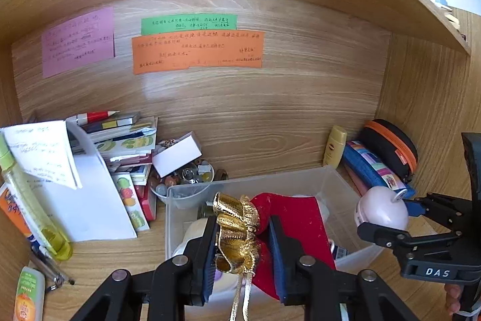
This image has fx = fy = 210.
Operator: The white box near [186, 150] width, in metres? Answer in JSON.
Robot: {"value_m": 0.03}
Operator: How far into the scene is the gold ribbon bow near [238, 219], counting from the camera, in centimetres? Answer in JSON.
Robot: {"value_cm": 10}
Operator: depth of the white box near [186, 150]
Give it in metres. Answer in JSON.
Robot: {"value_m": 0.28}
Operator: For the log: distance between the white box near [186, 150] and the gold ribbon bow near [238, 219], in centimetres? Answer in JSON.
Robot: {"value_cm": 20}
